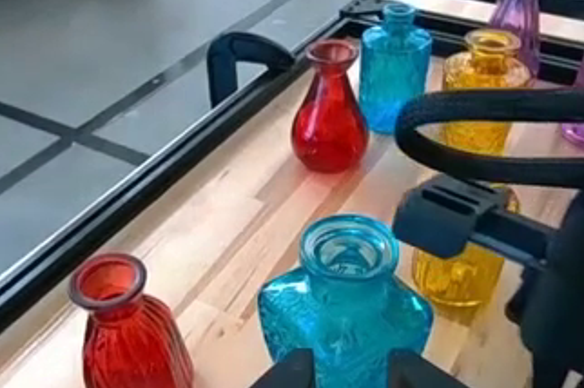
Asked to hand over the right-hand one of the two as seen in the picture, which would you give, the cyan vase at (345, 312) or the red vase at (129, 358)?
(1) the cyan vase
(2) the red vase
-> (1)
Which side of the red vase at (129, 358), right or left in the camera view, faces away from the cyan vase at (345, 312)?
(1) left
(2) right
-> (1)
